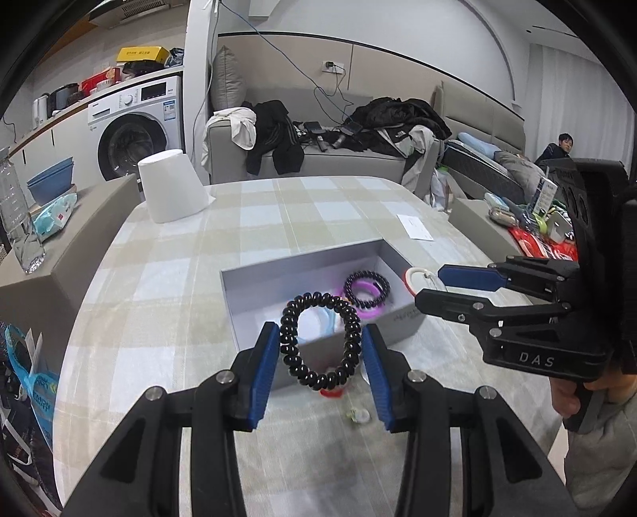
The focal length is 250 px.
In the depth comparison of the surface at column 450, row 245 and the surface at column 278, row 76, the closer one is the surface at column 450, row 245.
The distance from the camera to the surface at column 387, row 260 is 27.1 cm.
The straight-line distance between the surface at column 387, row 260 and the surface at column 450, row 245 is 20.9 cm.
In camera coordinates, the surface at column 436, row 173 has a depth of 147.9 cm.
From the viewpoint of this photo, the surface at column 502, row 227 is 39.6 cm away.
